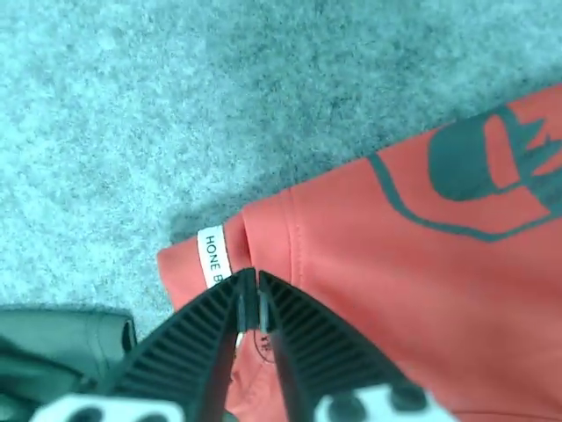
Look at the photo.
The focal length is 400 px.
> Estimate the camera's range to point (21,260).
17.6 cm from the camera.
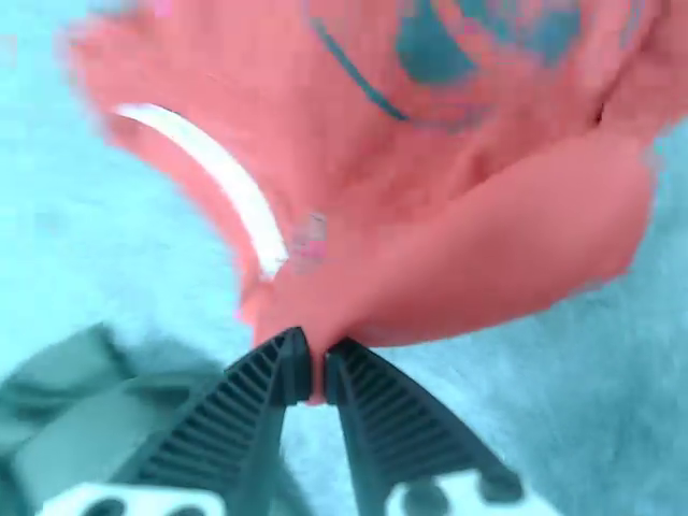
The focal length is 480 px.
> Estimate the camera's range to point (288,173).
20.6 cm from the camera.
